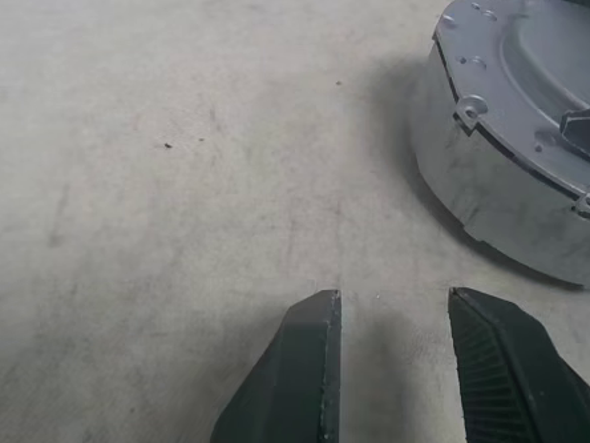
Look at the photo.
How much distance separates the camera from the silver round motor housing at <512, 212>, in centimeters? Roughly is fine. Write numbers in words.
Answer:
twelve centimetres
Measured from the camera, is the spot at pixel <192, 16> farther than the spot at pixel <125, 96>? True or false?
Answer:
true
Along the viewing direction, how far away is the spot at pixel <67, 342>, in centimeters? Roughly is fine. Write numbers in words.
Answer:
eleven centimetres
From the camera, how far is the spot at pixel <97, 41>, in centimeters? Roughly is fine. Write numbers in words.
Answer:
seventeen centimetres
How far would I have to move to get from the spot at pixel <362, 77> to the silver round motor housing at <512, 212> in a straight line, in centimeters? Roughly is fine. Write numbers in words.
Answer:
eight centimetres
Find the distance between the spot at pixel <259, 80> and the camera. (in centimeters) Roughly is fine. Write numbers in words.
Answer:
seventeen centimetres
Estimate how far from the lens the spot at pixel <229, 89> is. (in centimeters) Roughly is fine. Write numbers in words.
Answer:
seventeen centimetres
